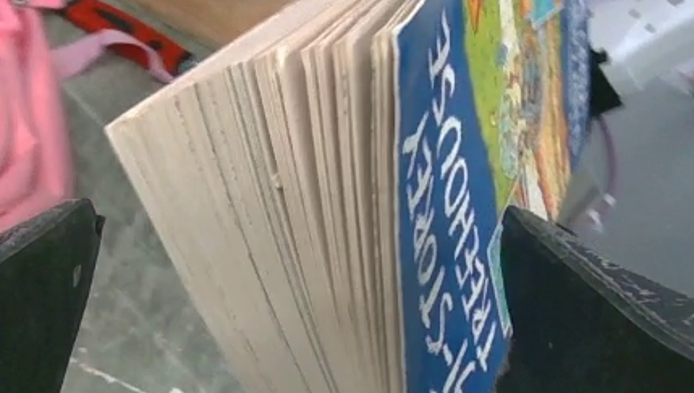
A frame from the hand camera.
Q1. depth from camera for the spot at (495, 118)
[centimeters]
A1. Roughly 17.7 cm.

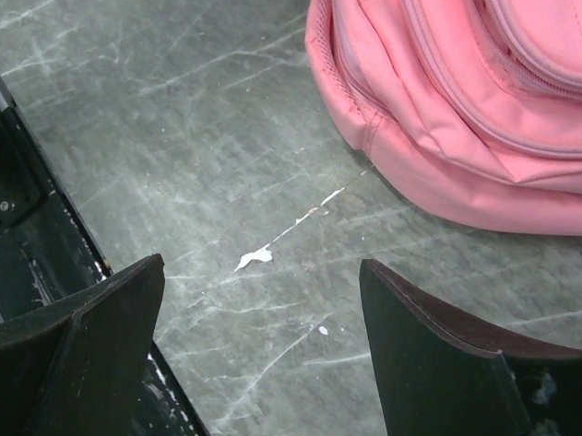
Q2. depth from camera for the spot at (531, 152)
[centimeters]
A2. Roughly 23.0 cm.

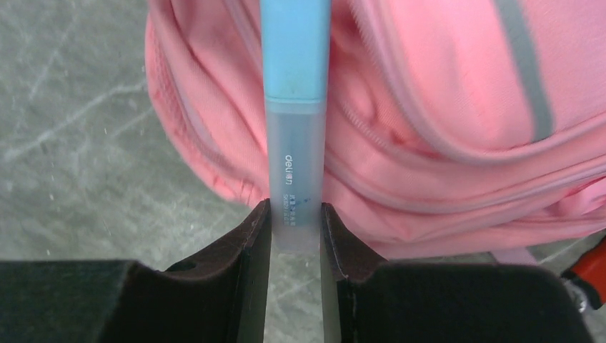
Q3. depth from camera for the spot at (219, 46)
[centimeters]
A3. Roughly 15.4 cm.

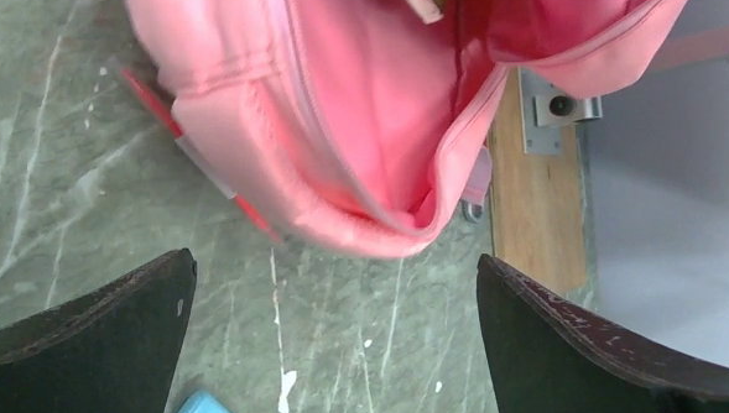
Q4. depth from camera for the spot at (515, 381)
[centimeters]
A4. Roughly 11.1 cm.

